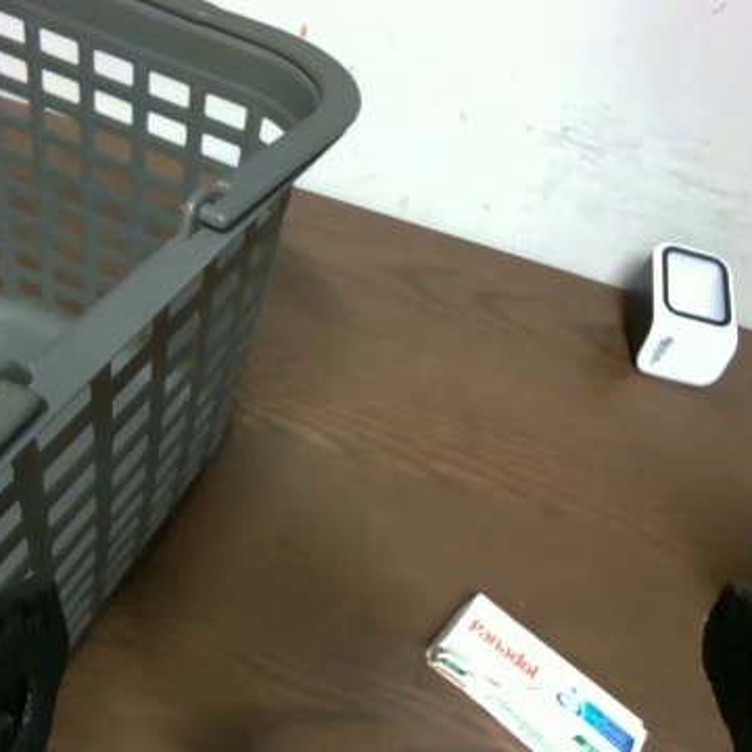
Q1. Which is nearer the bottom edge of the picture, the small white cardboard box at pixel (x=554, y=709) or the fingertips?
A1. the small white cardboard box at pixel (x=554, y=709)

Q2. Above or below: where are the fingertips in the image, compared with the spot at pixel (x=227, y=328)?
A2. below

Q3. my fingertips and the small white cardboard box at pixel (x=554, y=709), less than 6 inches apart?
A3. no

